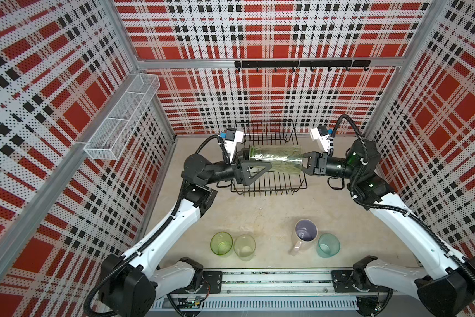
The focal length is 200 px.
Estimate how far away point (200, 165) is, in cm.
50.2
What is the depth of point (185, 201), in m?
0.534
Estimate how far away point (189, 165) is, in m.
0.506
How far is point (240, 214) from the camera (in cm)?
92.0
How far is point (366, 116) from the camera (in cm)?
118.5
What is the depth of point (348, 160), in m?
0.538
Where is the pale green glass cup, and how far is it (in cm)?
(244, 242), 73.9 cm
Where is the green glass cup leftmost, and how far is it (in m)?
(221, 243), 0.831 m
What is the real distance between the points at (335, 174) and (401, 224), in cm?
18.4
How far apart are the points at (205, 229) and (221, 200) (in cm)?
14.8
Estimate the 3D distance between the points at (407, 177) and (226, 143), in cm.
86.5
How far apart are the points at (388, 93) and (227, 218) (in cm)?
98.6
